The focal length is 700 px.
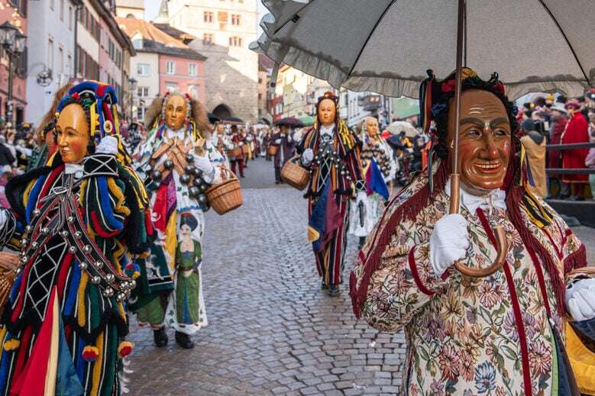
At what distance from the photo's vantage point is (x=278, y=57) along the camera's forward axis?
2.80m

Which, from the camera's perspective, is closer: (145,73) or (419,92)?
(419,92)

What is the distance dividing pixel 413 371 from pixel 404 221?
1.57 ft

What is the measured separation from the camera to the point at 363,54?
2.89m

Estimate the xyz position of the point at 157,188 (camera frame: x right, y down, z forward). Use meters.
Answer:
(-1.13, -0.07, 5.66)

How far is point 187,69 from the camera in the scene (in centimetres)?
7997

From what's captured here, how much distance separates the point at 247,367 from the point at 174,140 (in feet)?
6.31

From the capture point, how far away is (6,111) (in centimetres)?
2691

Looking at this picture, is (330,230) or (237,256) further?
(237,256)

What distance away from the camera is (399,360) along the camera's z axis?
5.31 m

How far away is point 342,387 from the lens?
4.74 meters

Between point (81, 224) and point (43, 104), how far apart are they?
32545 mm

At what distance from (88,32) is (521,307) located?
46786 mm

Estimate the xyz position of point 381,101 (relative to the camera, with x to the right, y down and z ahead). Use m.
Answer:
(4.62, -5.34, 39.15)

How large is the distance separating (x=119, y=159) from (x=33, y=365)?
1.00 meters

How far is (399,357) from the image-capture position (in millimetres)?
5383

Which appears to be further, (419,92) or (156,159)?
(156,159)

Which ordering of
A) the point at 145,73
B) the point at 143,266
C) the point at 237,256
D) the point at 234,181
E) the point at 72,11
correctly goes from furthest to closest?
the point at 145,73 → the point at 72,11 → the point at 237,256 → the point at 234,181 → the point at 143,266

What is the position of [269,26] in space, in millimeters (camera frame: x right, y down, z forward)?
(-101, -609, 2517)

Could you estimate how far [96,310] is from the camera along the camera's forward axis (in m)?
3.01

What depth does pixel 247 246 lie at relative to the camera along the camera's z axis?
37.4 feet

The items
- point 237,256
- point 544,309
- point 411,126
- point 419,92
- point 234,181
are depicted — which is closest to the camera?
point 544,309

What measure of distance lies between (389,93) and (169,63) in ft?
256
